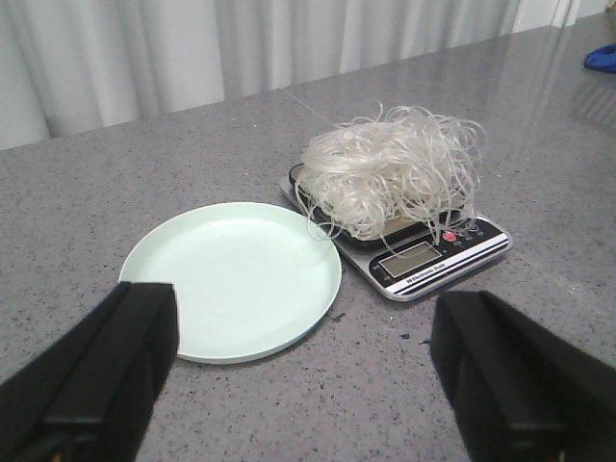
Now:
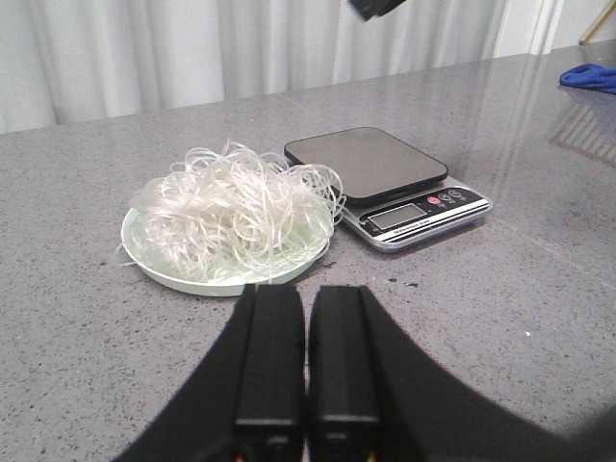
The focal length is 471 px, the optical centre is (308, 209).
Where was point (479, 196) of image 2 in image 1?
[498, 230]
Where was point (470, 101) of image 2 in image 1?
[487, 92]
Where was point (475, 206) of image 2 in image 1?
[494, 243]
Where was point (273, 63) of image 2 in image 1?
[276, 55]
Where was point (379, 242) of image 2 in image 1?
[391, 294]
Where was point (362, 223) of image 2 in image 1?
[372, 269]
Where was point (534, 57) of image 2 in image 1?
[557, 29]
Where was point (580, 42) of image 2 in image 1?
[607, 9]
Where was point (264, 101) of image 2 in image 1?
[267, 100]
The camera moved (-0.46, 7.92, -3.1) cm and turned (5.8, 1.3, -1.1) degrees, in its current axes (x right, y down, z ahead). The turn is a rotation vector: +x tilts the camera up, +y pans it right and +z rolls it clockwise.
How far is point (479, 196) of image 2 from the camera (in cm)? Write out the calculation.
Match in image 1: (498, 230)
Lens distortion: small
With the camera's turn undone = (498, 230) rotated by (-5.8, -1.3, 1.1) degrees = (487, 281)
Shift in y = 281 - 196 = 85 px
Pixels from centre = 281 - 209 = 72 px
Depth = (focal length · move down - pixels from centre · move ahead) / shift = (471 · 7.92 - 72 · (-3.1)) / 85 = (3730.32 - (-223.2)) / 85 = 3953.52 / 85 = 46.5 cm
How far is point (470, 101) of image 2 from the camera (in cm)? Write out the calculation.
Match in image 1: (487, 92)
Lens distortion: small
With the camera's turn undone = (487, 92) rotated by (-5.8, -1.3, 1.1) degrees = (473, 146)
Shift in y = 146 - 101 = 45 px
Pixels from centre = 146 - 209 = -63 px
Depth = (focal length · move down - pixels from centre · move ahead) / shift = (471 · 7.92 - (-63) · (-3.1)) / 45 = (3730.32 - 195.3) / 45 = 3535.02 / 45 = 78.6 cm
